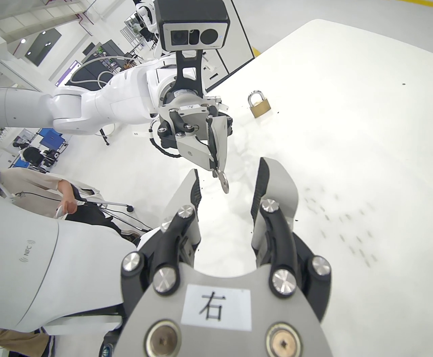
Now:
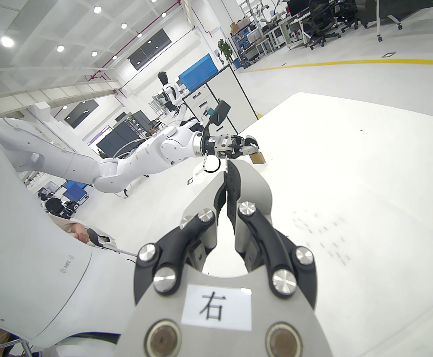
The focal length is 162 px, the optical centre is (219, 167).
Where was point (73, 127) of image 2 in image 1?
[37, 64]
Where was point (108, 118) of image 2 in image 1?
[74, 51]
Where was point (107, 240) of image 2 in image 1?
[92, 192]
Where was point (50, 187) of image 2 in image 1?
[25, 135]
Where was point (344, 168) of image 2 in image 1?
[379, 135]
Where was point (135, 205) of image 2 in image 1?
[119, 153]
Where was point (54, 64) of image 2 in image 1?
out of view
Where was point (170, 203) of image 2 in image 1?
[156, 152]
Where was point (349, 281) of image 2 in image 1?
[371, 287]
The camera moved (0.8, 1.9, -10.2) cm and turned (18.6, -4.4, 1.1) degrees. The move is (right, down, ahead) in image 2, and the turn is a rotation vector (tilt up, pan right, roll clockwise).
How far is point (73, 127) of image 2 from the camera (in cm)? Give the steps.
In image 1: (37, 64)
Lens distortion: too large to triangulate
Depth ≈ 562.8 cm
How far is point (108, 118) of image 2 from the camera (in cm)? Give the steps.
In image 1: (74, 51)
Lens distortion: too large to triangulate
Depth ≈ 588.8 cm
